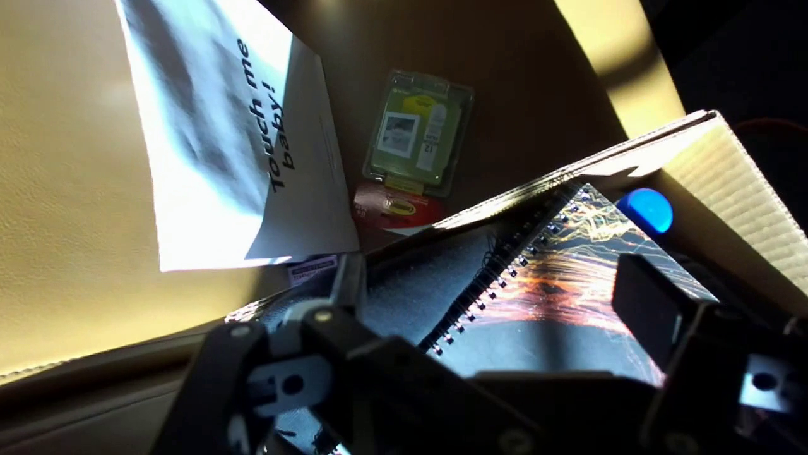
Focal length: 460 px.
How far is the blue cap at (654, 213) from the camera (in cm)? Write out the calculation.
Real span ≈ 3.2 cm
Edges: (630, 192), (670, 227)
Span in pixels = √((670 − 630)² + (227 − 192)²) = 53 px
Depth = focal length × real span ÷ span in pixels = 460 × 3.2 ÷ 53 = 27.8 cm
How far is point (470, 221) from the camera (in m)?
0.275
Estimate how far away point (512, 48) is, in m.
0.558
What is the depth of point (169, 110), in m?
0.262
